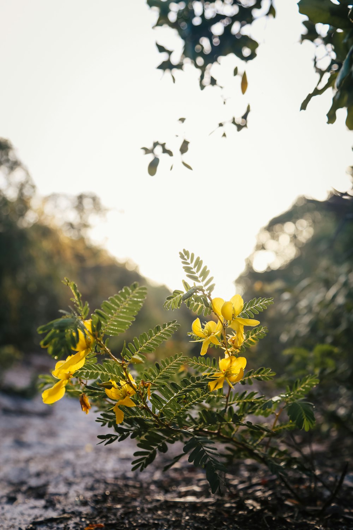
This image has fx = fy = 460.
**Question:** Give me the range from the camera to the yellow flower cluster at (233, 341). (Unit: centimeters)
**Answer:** Relative to the camera, the yellow flower cluster at (233, 341) sits at a depth of 30.9 cm.

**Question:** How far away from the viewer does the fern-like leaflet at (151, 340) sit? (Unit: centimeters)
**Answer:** The fern-like leaflet at (151, 340) has a depth from the camera of 31.0 cm.

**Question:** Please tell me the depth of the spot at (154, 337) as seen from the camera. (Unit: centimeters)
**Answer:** The distance between the lens and the spot at (154, 337) is 31.0 cm.

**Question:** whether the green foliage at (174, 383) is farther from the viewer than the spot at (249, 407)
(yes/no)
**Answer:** no

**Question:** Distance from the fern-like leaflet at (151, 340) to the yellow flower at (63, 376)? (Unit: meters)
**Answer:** Going straight from the yellow flower at (63, 376) to the fern-like leaflet at (151, 340) covers 0.061 m.

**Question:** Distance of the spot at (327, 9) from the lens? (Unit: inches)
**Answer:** The spot at (327, 9) has a depth from the camera of 13.4 in.

